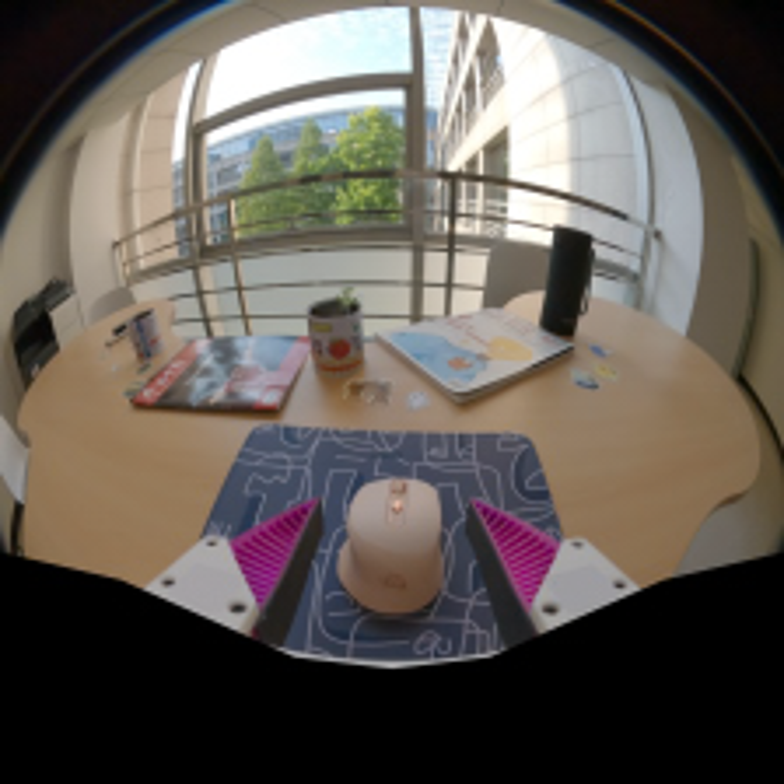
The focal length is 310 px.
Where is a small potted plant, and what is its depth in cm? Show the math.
Location: (337, 323)
Endpoints: (309, 330), (362, 330)
Size in pixels = 362 − 309 = 53 px
Physical size ≈ 6.7 cm
Depth = focal length × physical size ÷ size in pixels = 310 × 6.7 ÷ 53 = 39.2 cm
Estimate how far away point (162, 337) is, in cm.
55.0
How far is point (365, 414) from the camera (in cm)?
34.0
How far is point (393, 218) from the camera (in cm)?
152.1
